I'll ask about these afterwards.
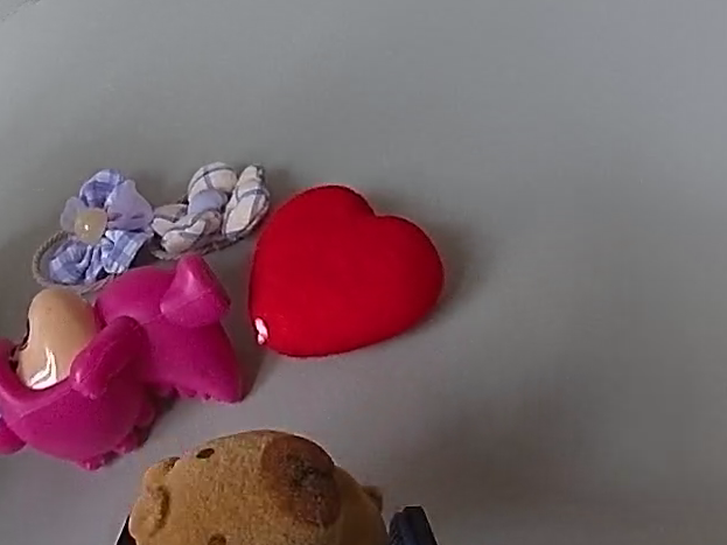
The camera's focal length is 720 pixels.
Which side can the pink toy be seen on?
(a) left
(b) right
a

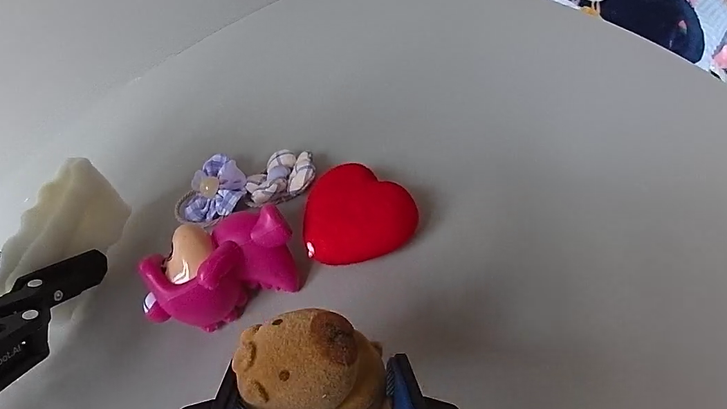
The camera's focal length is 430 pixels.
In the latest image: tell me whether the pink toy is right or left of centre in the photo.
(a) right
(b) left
b

